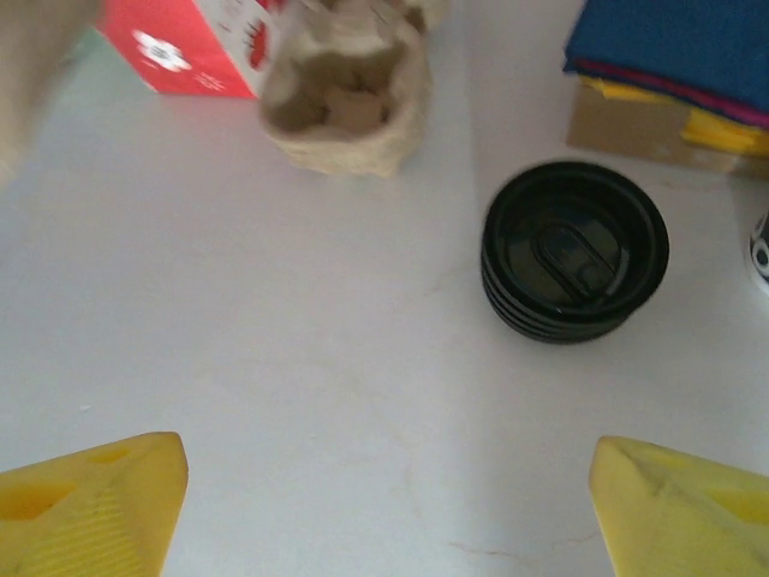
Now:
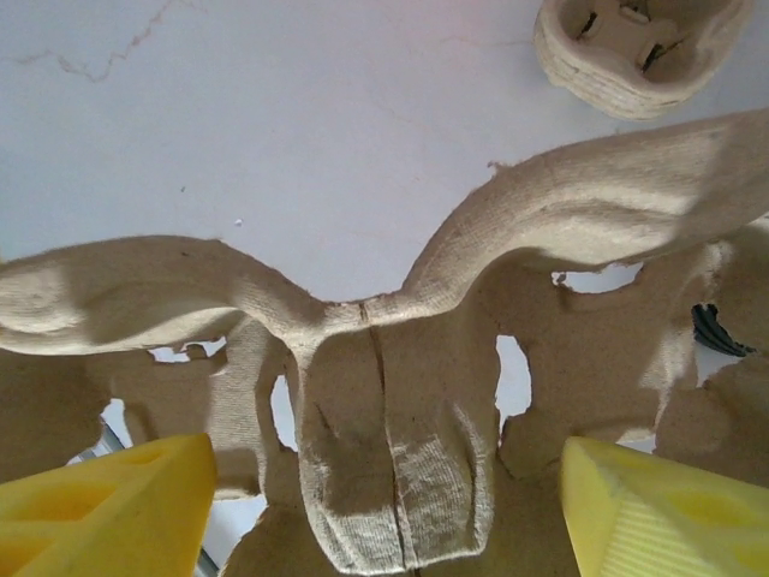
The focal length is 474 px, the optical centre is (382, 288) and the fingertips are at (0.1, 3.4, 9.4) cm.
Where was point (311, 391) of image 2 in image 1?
out of view
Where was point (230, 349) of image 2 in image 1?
out of view
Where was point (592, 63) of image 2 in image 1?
[306, 142]
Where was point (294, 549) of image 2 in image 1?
out of view
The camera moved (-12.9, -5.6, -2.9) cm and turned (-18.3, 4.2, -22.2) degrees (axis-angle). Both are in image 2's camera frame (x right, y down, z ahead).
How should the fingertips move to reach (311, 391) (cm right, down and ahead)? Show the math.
In image 1: out of view, so can't triangulate
Depth ≈ 9.1 cm
Right of the camera = (x − centre x) × depth / focal length = (311 − 382) × 9.1 / 474 = -1.4 cm
Down from the camera = (y − centre y) × depth / focal length = (391 − 288) × 9.1 / 474 = 2.0 cm
From the fingertips = (right, down, depth) − fingertips = (-1.4, 2.0, 9.1) − (0.1, 3.4, 9.4) = (-1.5, -1.4, -0.3) cm
If I closed now, would that point be between the fingertips? maybe
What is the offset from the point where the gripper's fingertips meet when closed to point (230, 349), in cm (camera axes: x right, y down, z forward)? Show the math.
In image 1: out of view, so can't triangulate
Depth ≈ 12.1 cm
Right of the camera = (x − centre x) × depth / focal length = (230 − 382) × 12.1 / 474 = -3.9 cm
Down from the camera = (y − centre y) × depth / focal length = (349 − 288) × 12.1 / 474 = 1.6 cm
From the fingertips = (right, down, depth) − fingertips = (-3.9, 1.6, 12.1) − (0.1, 3.4, 9.4) = (-4.0, -1.8, 2.7) cm
If I closed now, would that point be between the fingertips? no
